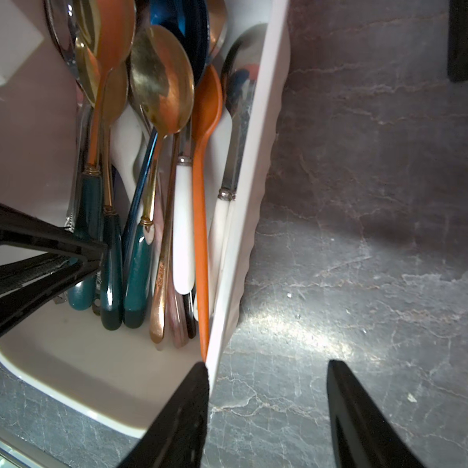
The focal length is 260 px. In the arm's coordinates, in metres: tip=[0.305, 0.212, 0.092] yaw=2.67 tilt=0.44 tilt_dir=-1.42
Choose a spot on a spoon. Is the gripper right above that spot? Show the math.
Spoon: pixel (208, 100)
Spot straight below the gripper: (302, 298)
Gap right in the picture: about -0.056 m
Gap up in the picture: about 0.116 m
Picture right, in the arm's axes = (cos(yaw), sin(yaw)) = (cos(2.67), sin(2.67)) = (-0.891, 0.454)
Picture up, in the arm's axes = (-sin(yaw), cos(yaw)) = (-0.454, -0.891)
Move = gap right * picture right + gap up * picture up = -0.056 * (-0.891, 0.454) + 0.116 * (-0.454, -0.891) = (-0.003, -0.129) m
New position = tip + move = (0.305, 0.212) + (-0.003, -0.129) = (0.302, 0.083) m
Distance to move = sqrt((-0.003)^2 + (-0.129)^2) = 0.129 m
Lined up (within 0.02 m)? 0.129 >= 0.02, so no
